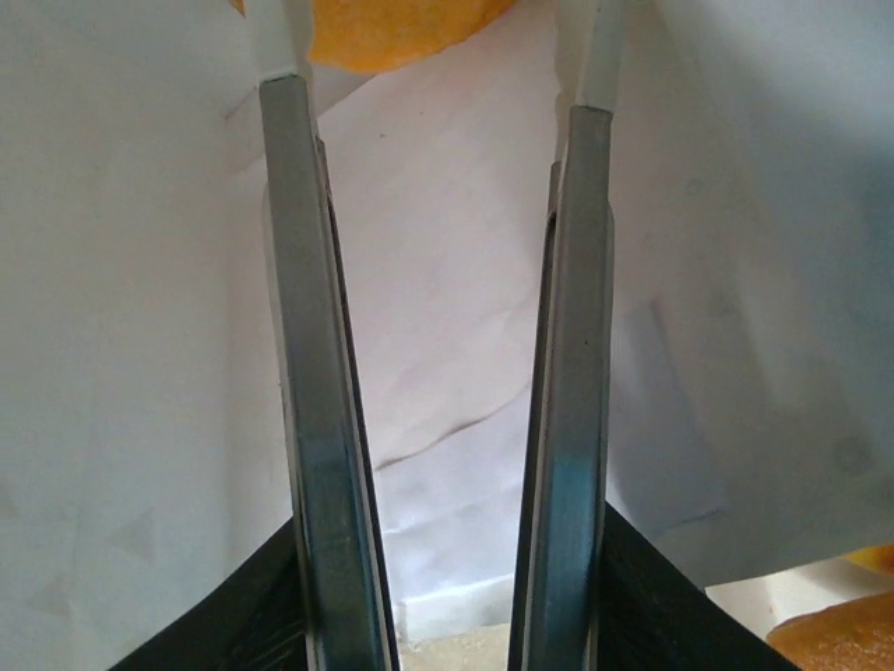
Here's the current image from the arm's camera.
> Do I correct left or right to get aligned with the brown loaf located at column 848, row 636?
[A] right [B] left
A
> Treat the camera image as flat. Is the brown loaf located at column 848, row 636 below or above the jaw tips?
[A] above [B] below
B
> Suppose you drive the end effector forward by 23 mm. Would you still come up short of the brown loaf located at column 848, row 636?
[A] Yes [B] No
B
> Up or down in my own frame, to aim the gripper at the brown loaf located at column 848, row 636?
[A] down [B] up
A
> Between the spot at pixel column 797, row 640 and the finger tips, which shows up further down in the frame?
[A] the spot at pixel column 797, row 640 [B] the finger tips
A
